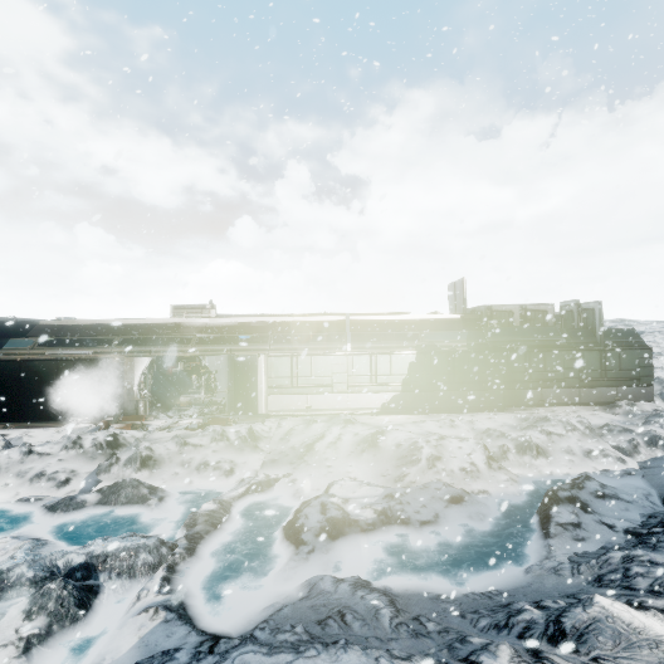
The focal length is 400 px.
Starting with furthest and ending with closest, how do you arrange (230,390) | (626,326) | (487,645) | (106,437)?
(626,326), (230,390), (106,437), (487,645)

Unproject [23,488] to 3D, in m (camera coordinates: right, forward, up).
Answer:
(-9.27, 12.96, -4.75)

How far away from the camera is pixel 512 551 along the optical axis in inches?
351

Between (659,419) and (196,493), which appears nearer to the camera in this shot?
(196,493)

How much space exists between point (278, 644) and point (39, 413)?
18663 mm

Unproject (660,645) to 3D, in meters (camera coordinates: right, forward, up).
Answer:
(3.38, 3.95, -3.22)

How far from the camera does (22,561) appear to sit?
8134mm

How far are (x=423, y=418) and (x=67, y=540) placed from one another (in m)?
12.8

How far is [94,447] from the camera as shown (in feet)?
48.4

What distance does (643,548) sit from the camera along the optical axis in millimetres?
7115

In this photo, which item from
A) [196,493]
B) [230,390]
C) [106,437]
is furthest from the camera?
[230,390]

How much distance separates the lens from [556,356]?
712 inches

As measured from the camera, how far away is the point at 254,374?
18.6 metres

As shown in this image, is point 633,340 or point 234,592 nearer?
point 234,592

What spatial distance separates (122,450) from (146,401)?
3.92m

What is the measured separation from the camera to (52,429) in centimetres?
1762

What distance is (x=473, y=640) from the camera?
4.75 metres

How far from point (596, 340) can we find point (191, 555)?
62.6 feet

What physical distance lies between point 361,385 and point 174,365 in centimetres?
1604

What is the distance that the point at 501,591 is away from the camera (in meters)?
7.04

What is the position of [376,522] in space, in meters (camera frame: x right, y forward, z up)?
(1.12, 9.78, -4.63)

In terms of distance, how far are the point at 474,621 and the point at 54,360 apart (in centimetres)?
1957

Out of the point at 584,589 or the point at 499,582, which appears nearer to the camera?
the point at 584,589
